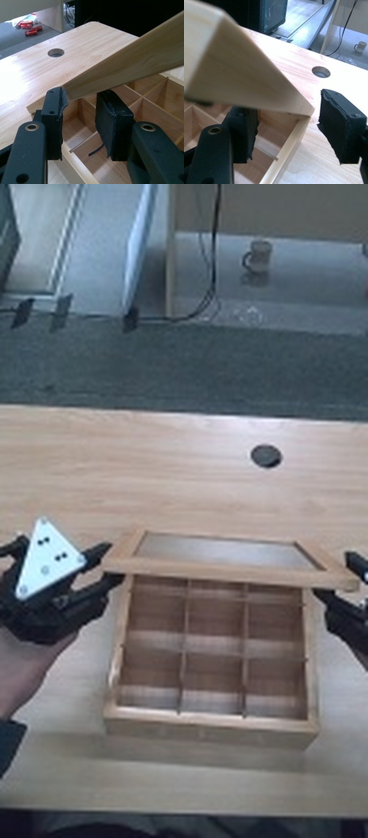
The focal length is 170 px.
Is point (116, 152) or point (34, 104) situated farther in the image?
point (34, 104)

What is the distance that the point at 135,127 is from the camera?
0.071 metres

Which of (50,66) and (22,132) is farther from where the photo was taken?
(50,66)

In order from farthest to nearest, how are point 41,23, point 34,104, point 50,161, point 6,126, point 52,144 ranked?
point 41,23 > point 6,126 > point 50,161 > point 34,104 > point 52,144

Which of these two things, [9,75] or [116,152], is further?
[9,75]

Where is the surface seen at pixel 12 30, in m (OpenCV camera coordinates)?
(-1.043, -0.817, 2.053)

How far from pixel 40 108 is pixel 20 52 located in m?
0.311

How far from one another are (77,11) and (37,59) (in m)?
1.270

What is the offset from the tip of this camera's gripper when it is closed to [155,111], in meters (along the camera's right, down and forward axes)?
(0.100, 0.021, 0.146)

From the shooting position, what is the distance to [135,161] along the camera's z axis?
7.4 cm

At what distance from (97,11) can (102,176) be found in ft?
5.232

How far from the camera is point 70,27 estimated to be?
2.109 meters

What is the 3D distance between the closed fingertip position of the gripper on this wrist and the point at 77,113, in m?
0.185

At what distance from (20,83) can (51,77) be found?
0.075 meters

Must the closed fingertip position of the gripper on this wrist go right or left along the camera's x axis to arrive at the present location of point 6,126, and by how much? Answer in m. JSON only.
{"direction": "left", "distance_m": 0.151}

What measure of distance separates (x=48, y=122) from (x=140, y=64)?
0.147ft

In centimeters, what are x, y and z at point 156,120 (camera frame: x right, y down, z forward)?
(9.5, 4.3, 26.6)

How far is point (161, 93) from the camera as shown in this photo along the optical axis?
320 mm

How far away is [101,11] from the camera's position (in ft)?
5.065

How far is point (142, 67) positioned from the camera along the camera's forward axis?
66 mm

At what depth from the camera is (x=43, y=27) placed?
2.151m

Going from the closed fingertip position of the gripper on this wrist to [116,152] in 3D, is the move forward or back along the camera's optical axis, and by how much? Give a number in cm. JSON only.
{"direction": "back", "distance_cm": 3.3}

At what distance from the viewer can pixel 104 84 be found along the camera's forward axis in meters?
0.084

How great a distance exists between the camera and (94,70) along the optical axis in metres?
0.084

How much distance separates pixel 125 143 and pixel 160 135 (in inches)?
0.70

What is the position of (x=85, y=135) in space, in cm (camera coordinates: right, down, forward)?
(-1.2, 7.5, 28.6)

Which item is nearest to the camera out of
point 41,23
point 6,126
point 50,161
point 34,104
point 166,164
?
point 166,164
